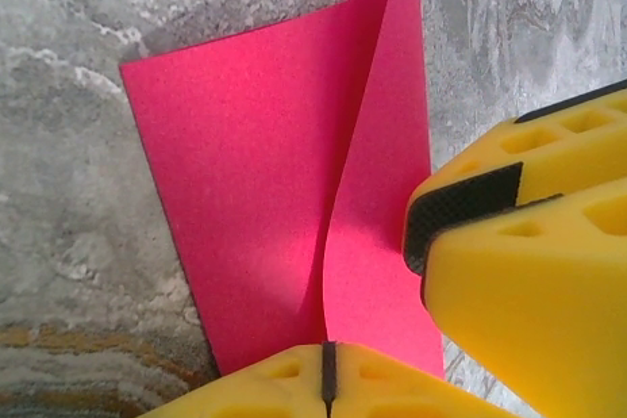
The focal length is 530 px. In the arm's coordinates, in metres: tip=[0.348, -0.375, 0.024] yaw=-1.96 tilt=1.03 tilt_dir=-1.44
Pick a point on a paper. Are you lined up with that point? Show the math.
Paper: pixel (284, 129)
Going straight down, the gripper lands at: (327, 376)
Gap right in the picture: about -0.005 m
Gap up in the picture: about 0.043 m
Picture right, in the arm's axes = (cos(yaw), sin(yaw)) = (cos(-1.96), sin(-1.96)) = (-0.379, -0.925)
Picture up, in the arm's axes = (-sin(yaw), cos(yaw)) = (0.925, -0.379)
Move = gap right * picture right + gap up * picture up = -0.005 * (-0.379, -0.925) + 0.043 * (0.925, -0.379) = (0.042, -0.012) m
New position = tip + move = (0.348, -0.375) + (0.042, -0.012) = (0.390, -0.387) m
Length of the move = sqrt(0.042^2 + (-0.012)^2) = 0.044 m
Lined up (within 0.02 m)? 0.044 >= 0.02, so no
